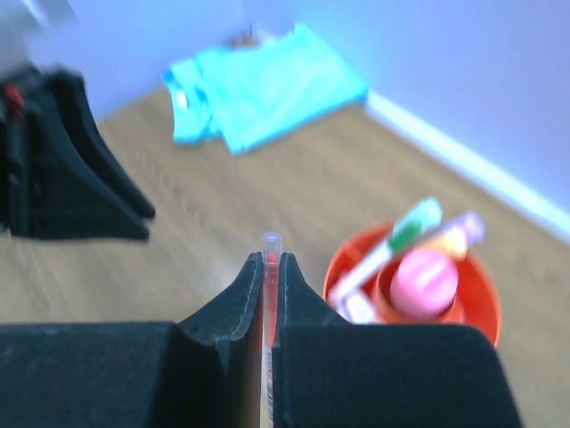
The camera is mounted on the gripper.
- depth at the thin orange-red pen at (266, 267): 12.5 cm
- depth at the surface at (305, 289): 10.1 cm
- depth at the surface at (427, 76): 48.2 cm
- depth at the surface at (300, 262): 43.1 cm
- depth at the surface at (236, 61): 60.9 cm
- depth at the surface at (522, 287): 39.6 cm
